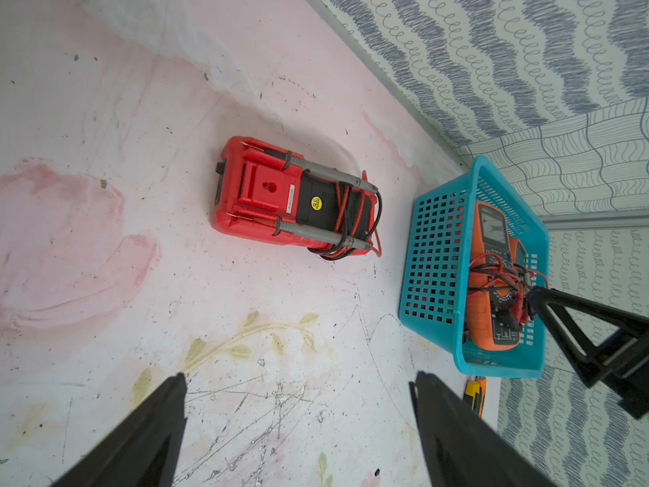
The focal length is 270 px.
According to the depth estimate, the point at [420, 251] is 42.7 cm from the camera.
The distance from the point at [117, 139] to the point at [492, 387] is 82.1 cm.
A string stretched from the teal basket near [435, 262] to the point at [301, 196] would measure 23.4 cm.
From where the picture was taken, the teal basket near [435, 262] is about 39.8 cm away.
